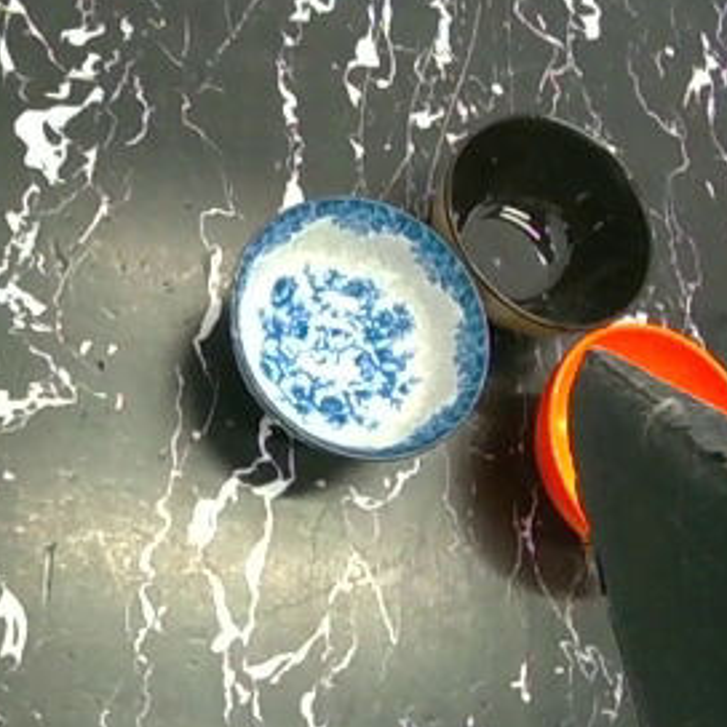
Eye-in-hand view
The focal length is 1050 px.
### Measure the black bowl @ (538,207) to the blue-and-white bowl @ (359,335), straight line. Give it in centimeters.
Roughly 12.3 centimeters in a straight line.

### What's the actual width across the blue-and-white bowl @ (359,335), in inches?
Looks like 4.4 inches.

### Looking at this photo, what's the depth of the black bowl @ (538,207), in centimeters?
Maybe 53.9 centimeters.

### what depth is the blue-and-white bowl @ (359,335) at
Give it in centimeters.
It's about 49.3 centimeters away.

